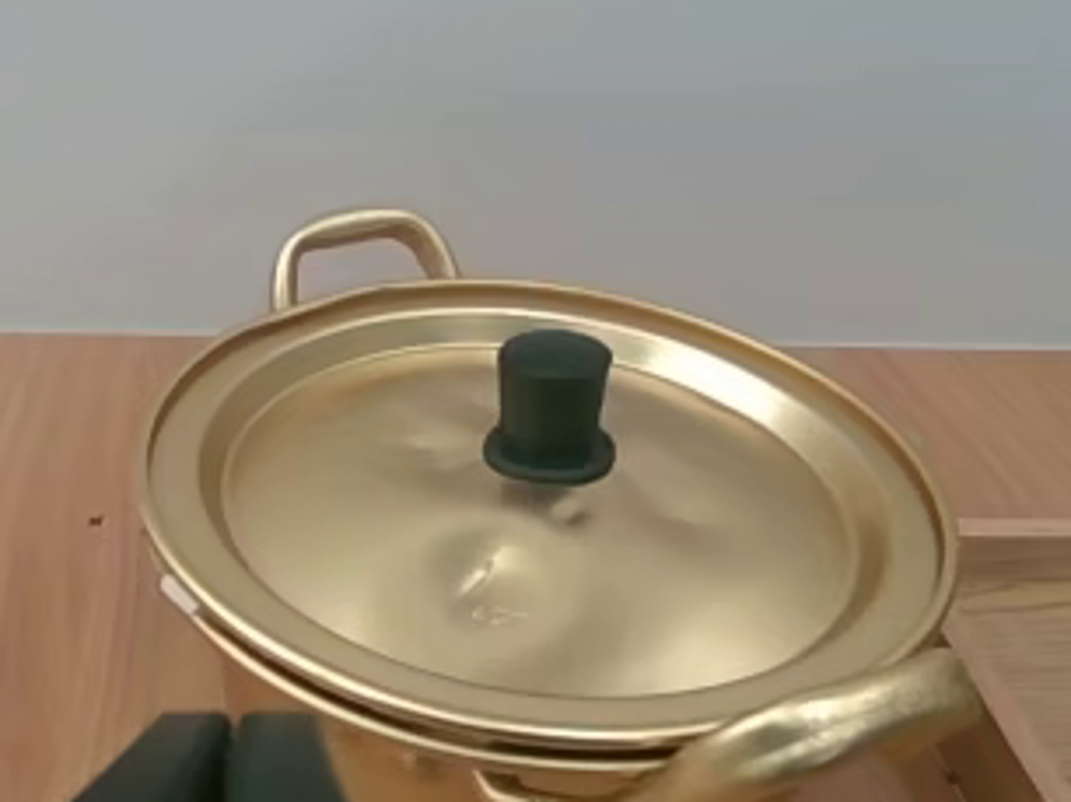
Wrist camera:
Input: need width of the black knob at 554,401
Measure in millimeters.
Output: Approx. 21 mm
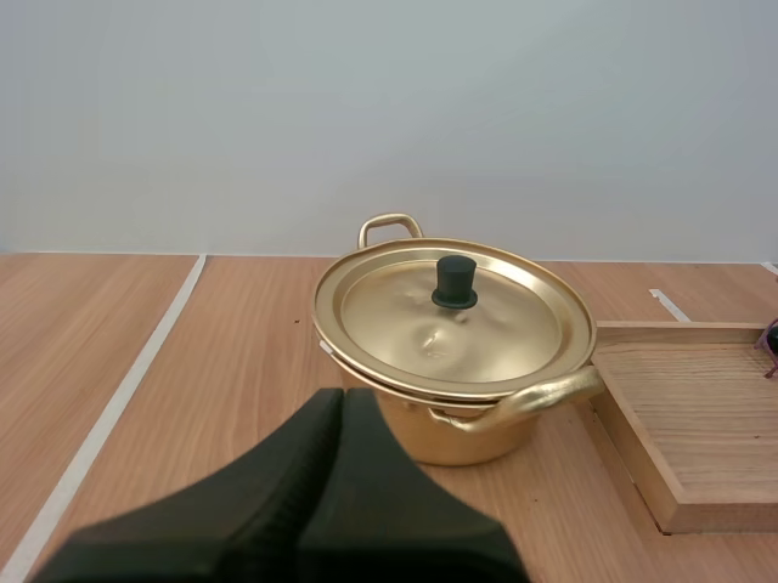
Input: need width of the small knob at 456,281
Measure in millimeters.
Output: Approx. 21 mm
